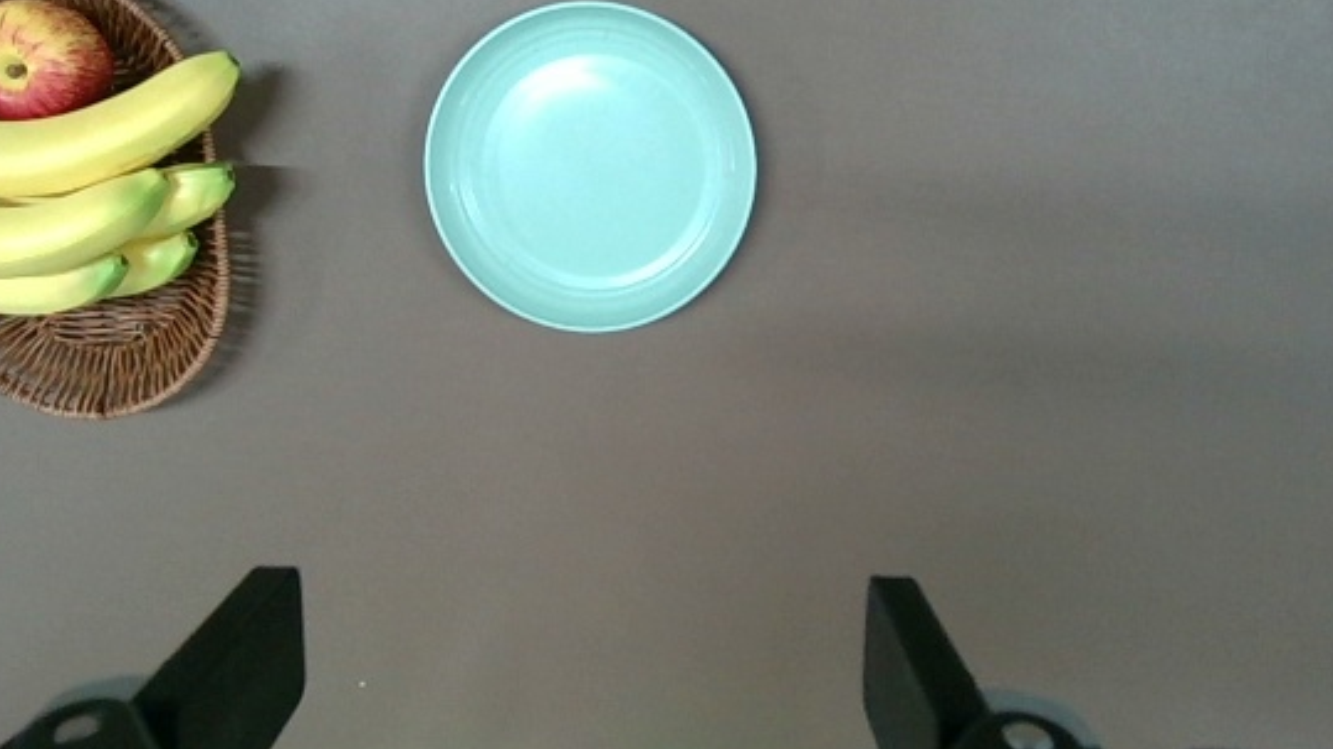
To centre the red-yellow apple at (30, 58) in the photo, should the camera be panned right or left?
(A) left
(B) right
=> A
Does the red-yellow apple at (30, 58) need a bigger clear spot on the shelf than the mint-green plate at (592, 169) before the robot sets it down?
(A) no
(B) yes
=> A
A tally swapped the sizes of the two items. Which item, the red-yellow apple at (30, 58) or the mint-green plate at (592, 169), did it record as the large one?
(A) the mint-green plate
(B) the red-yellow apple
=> B
